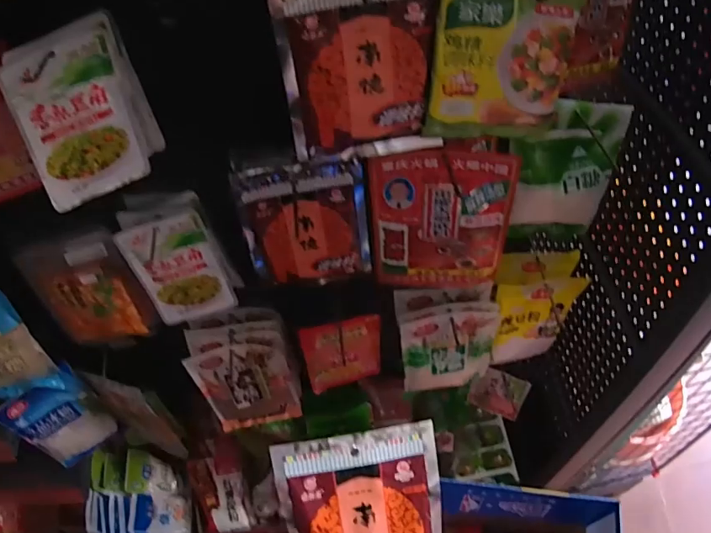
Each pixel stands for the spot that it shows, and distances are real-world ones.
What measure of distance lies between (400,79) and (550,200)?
32.7 cm

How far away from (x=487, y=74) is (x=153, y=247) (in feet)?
1.187

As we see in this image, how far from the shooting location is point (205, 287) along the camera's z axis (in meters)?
0.593

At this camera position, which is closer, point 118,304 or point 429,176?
point 429,176

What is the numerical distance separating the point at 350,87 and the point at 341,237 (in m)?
0.228

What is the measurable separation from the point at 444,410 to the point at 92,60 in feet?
3.368

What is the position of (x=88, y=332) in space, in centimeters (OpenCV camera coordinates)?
(-35.3, 7.5, 61.8)

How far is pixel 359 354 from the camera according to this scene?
770 mm

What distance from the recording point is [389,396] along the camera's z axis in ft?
4.003

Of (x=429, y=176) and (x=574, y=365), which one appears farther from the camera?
(x=574, y=365)

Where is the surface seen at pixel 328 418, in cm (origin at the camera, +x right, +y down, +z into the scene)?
(-5.1, 28.2, 93.4)

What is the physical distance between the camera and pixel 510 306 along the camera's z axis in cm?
74.9

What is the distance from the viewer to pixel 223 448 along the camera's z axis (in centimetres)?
114.6

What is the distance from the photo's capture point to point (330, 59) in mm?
386

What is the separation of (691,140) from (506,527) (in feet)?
2.176

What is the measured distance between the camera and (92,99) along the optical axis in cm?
39.1

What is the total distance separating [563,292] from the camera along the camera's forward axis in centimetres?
73.7

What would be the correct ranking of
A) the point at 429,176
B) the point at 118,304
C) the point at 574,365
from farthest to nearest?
the point at 574,365 > the point at 118,304 > the point at 429,176

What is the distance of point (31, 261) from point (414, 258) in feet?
1.530

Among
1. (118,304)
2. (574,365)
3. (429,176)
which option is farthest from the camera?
(574,365)

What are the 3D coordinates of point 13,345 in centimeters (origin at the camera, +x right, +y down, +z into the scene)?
(-43.7, 8.3, 55.4)

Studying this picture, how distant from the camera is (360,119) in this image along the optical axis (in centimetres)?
43.4
